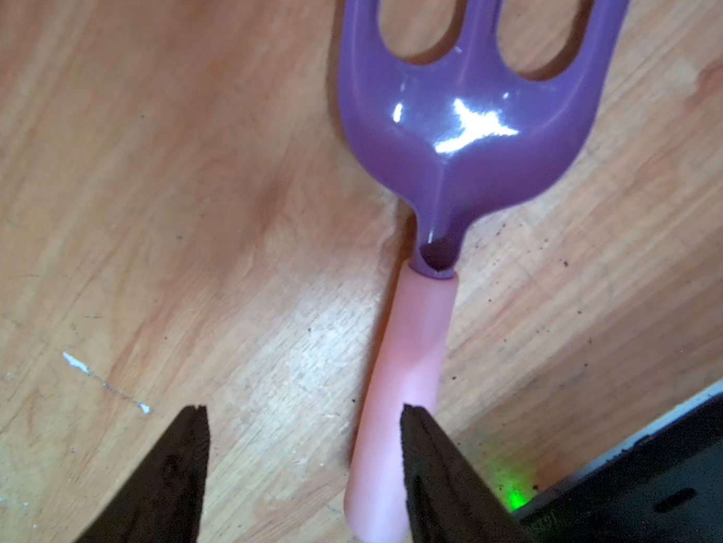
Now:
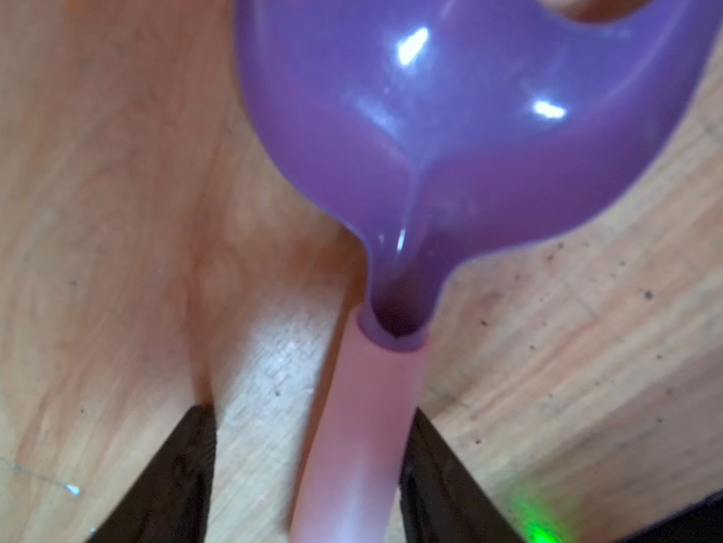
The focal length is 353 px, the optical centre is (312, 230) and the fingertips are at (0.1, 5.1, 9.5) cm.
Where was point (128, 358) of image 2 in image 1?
[206, 296]
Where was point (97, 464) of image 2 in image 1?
[167, 386]
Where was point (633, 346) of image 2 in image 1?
[560, 303]
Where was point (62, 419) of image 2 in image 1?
[149, 344]
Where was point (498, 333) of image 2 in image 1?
[465, 288]
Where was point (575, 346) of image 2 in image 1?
[520, 300]
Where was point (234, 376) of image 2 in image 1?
[280, 314]
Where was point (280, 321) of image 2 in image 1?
[316, 272]
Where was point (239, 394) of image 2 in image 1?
[282, 329]
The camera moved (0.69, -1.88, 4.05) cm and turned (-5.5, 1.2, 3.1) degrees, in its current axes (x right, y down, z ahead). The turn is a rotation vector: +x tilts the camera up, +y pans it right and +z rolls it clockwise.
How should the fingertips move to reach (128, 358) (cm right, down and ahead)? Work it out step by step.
In image 1: (206, 296)
Lens distortion: small
With the camera's turn undone = (206, 296) rotated by (5.5, -1.2, -3.1) degrees = (202, 268)
Parallax in y = 268 − 358 = -90 px
Pixels from centre = 268 − 230 = 38 px
Depth = (focal length × move down − pixels from centre × move ahead) / parallax = (353 × (-1.88) − 38 × 4.05) / (-90) = (-663.64 − 153.9) / (-90) = -817.54 / (-90) = 9.1 cm
Right of the camera ≈ -4.8 cm
Down from the camera ≈ 3.1 cm
From the fingertips = (right, down, depth) − fingertips = (-4.8, 3.1, 9.1) − (0.1, 5.1, 9.5) = (-4.9, -2.0, -0.4) cm
If I closed now, would that point be between the fingertips? no
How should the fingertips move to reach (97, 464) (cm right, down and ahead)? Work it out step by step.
In image 1: (167, 386)
Lens distortion: small
With the camera's turn undone = (167, 386) rotated by (5.5, -1.2, -3.1) degrees = (171, 356)
Parallax in y = 356 − 464 = -108 px
Pixels from centre = 356 − 230 = 126 px
Depth = (focal length × move down − pixels from centre × move ahead) / parallax = (353 × (-1.88) − 126 × 4.05) / (-108) = (-663.64 − 510.3) / (-108) = -1173.94 / (-108) = 10.9 cm
Right of the camera ≈ -6.7 cm
Down from the camera ≈ 6.8 cm
From the fingertips = (right, down, depth) − fingertips = (-6.7, 6.8, 10.9) − (0.1, 5.1, 9.5) = (-6.8, 1.7, 1.4) cm
If I closed now, would that point be between the fingertips? no
